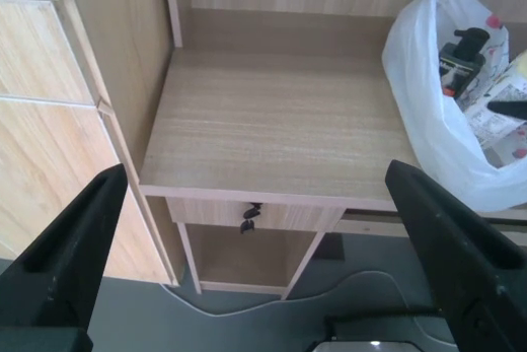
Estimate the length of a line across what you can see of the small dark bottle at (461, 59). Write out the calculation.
True span: about 6.2 cm
Edge pixels: (444, 47), (478, 72)
Span in the image = sqrt((478 - 444)^2 + (72 - 47)^2) = 42 px
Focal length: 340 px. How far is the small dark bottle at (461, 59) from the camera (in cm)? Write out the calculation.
Depth = focal length * true span / span in the image = 340 * 6.2 / 42 = 50.2 cm
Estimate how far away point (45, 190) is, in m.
0.625
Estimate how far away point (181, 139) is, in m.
0.533
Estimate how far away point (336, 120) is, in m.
0.558
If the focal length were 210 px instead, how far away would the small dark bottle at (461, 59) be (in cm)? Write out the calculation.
Depth = focal length * true span / span in the image = 210 * 6.2 / 42 = 31.0 cm
